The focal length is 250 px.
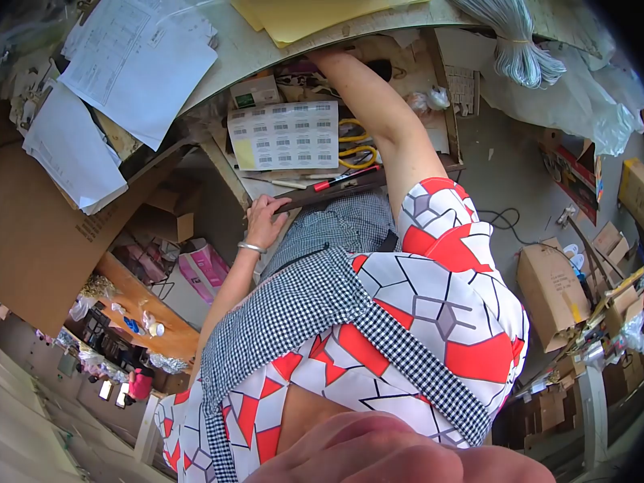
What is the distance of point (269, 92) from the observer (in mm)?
403

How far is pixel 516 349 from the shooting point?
13.0 cm

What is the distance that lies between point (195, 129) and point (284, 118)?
0.175m

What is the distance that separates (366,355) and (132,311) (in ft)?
5.126

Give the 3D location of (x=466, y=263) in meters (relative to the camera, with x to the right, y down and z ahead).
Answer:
(0.112, 0.015, 0.168)

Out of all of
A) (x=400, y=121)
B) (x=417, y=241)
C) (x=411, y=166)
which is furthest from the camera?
(x=400, y=121)

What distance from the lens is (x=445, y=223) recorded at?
0.643ft

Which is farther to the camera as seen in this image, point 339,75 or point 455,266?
point 339,75

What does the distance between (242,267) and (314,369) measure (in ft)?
1.021

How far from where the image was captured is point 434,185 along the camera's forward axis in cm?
21.7

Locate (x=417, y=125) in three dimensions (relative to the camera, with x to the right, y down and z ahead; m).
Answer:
(0.116, -0.139, 0.260)

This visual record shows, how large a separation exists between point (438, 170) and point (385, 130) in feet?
0.298

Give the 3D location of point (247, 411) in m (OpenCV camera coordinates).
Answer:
(-0.062, 0.148, 0.173)

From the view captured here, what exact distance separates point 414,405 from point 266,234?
1.347ft

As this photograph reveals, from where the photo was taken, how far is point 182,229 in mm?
1097

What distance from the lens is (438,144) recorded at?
474 mm

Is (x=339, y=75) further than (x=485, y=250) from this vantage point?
Yes

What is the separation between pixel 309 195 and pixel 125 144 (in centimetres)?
39.9

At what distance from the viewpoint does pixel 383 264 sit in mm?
212

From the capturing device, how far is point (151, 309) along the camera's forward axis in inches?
44.26

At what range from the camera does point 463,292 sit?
0.147 m

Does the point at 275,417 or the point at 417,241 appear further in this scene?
the point at 417,241

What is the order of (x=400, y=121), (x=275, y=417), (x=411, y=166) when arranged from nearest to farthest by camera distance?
(x=275, y=417)
(x=411, y=166)
(x=400, y=121)
